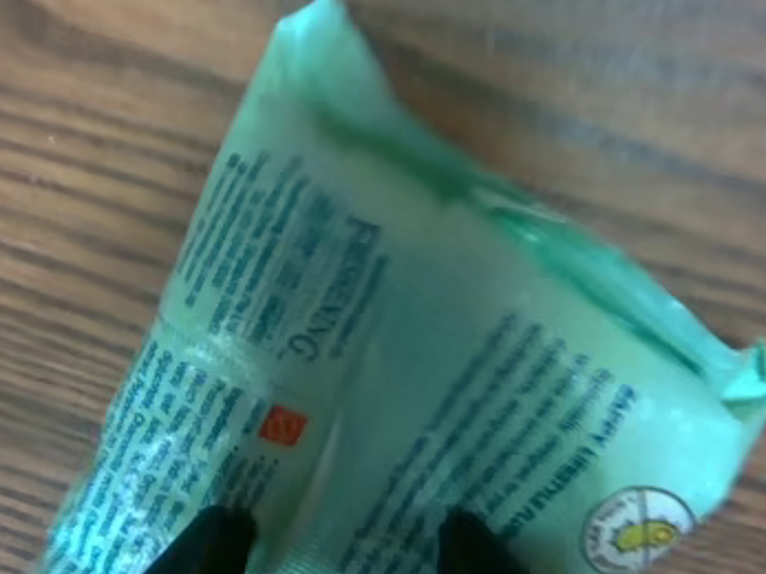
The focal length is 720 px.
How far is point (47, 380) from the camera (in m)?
0.121
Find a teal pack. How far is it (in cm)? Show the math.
Pixel: (420, 356)
Edge pixels: (148, 335), (639, 571)
Span in pixels = √((639 − 148)² + (571 − 335)²) = 545 px
Physical span ≈ 7.1 cm
Depth = focal length × physical span ÷ span in pixels = 720 × 7.1 ÷ 545 = 9.4 cm
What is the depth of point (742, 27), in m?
0.098
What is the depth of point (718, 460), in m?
0.089
